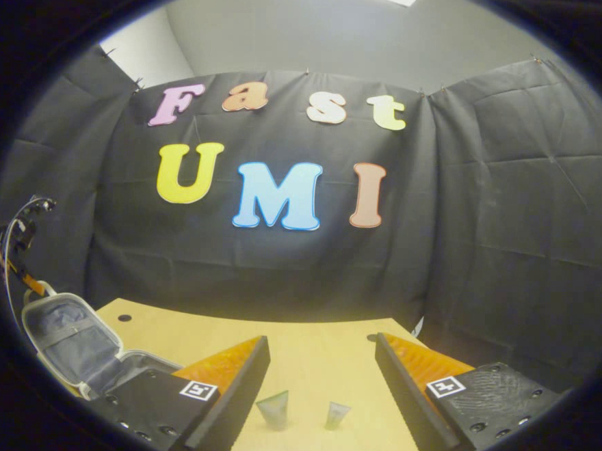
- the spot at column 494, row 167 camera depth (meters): 0.565
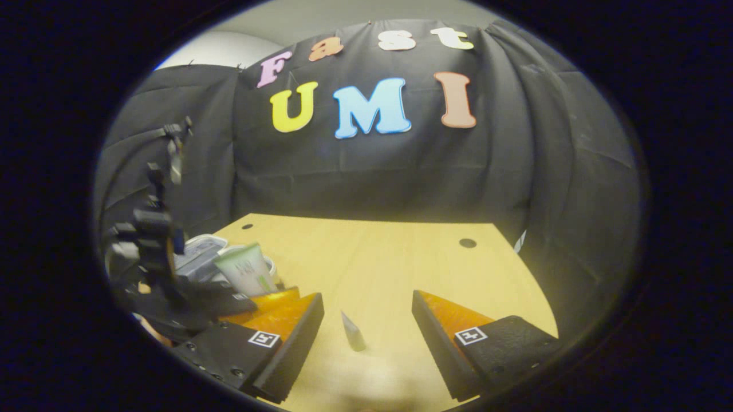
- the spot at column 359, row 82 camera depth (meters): 0.593
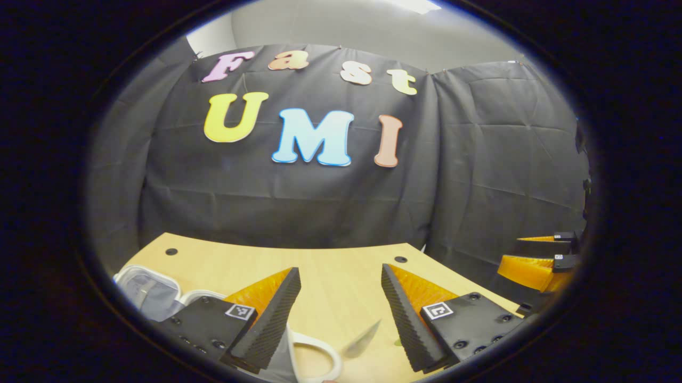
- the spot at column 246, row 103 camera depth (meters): 0.710
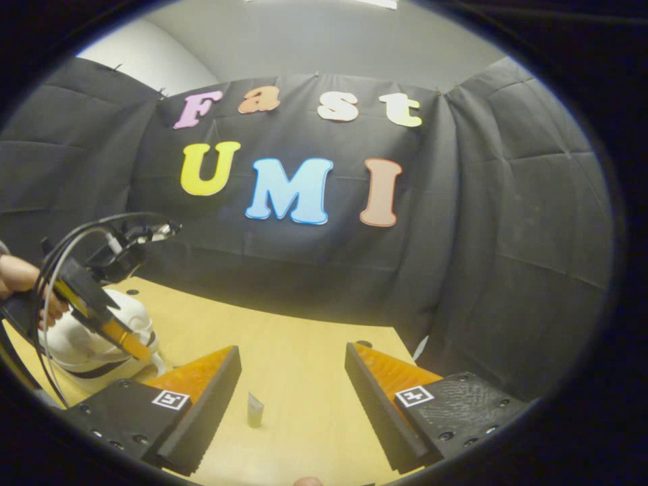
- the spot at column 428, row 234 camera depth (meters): 0.762
